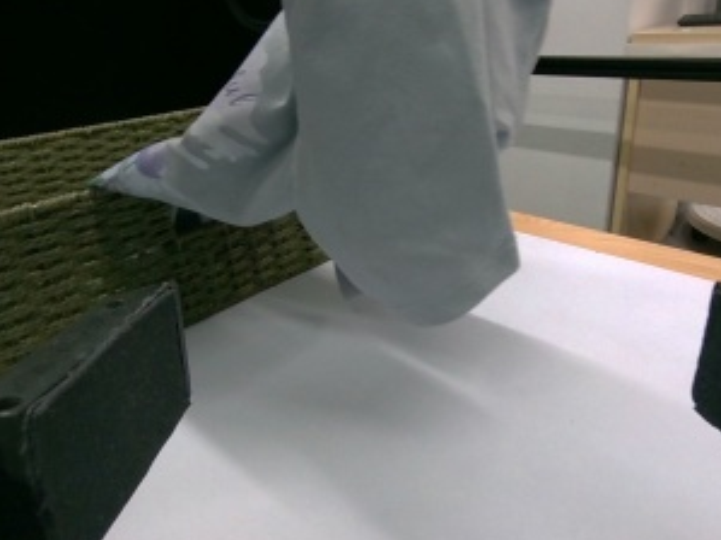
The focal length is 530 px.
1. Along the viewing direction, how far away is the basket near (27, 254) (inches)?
roughly 13.0 in
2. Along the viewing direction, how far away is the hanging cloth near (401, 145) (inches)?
roughly 9.5 in
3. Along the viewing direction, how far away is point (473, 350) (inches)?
roughly 13.8 in
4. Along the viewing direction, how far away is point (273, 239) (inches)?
roughly 17.7 in
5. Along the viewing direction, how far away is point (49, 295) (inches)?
roughly 13.5 in
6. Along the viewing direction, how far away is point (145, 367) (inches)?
roughly 3.2 in
